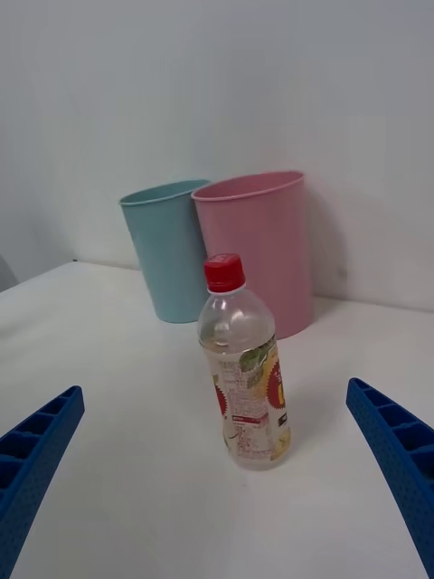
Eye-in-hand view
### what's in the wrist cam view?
A clear plastic bottle with a red cap stands on a white surface in front of a teal bin and a pink bin, with blue gripper fingers at both sides.

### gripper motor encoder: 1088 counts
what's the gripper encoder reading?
1088 counts

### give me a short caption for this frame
Open blue gripper facing a red-capped bottle, with two bins behind it.

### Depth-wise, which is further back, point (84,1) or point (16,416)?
point (84,1)

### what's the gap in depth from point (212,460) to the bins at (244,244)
around 10.8 cm

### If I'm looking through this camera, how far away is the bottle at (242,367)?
around 29.3 cm

